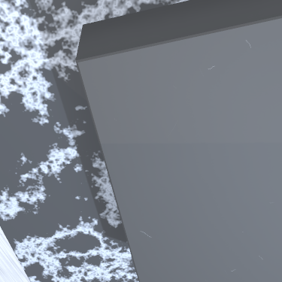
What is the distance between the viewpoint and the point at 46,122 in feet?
0.80

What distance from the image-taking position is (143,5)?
0.21m

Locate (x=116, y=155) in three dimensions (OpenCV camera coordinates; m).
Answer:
(-0.012, 0.007, 0.196)

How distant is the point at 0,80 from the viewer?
0.23 metres

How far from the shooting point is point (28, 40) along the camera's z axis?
216 millimetres

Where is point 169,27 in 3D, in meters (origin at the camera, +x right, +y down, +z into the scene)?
(0.012, -0.049, 0.181)

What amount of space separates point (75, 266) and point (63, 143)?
11.0cm

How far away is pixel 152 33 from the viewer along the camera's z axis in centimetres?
17.9

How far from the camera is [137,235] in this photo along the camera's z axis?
0.738 feet

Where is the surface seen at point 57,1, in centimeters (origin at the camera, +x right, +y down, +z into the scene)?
(-4.2, -7.1, 20.7)

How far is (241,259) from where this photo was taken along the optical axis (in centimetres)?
23.8

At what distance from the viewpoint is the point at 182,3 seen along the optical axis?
0.681ft

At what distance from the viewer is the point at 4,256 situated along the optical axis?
30.2 cm
